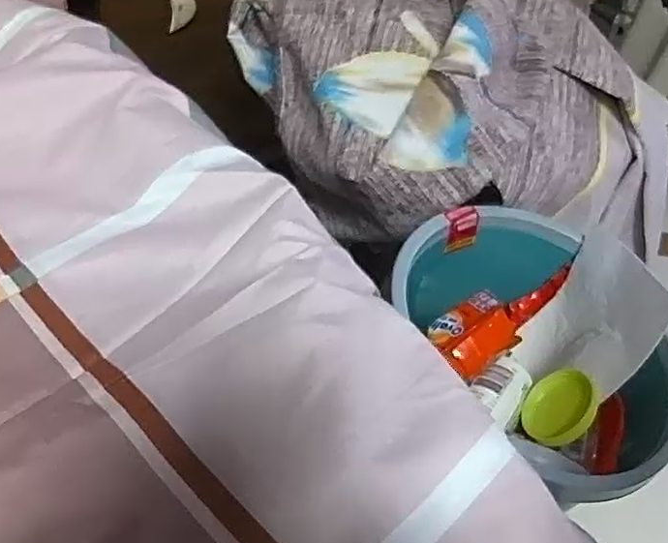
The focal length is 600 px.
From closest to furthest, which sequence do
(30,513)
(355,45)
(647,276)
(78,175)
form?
(30,513) → (78,175) → (647,276) → (355,45)

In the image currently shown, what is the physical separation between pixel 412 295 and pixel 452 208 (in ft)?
0.270

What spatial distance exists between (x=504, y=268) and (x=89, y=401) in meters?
0.364

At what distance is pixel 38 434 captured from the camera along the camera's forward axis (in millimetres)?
199

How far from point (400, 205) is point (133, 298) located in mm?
248

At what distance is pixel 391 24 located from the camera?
1.565 ft

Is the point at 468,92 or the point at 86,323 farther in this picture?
the point at 468,92

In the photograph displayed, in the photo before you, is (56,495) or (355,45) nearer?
(56,495)

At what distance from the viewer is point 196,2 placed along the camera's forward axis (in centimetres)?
62.0

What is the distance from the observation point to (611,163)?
52.9cm

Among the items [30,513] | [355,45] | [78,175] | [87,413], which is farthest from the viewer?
[355,45]

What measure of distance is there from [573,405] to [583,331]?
7.3 centimetres

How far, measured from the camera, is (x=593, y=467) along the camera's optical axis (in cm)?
35.3

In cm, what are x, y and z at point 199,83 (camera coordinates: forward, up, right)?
(71.4, 24.2, -16.0)

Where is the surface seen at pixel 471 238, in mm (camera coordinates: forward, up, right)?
(458, 28, 107)

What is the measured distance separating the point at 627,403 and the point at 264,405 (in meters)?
0.339

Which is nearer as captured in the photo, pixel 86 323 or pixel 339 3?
pixel 86 323

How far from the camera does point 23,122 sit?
308 millimetres

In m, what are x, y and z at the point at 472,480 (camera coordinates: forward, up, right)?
(0.218, -0.079, 0.056)

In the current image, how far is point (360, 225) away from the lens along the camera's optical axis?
0.490 m

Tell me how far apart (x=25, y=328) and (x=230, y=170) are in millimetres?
128

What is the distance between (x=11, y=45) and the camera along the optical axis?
34.3 centimetres

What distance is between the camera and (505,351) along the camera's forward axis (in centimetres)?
37.4
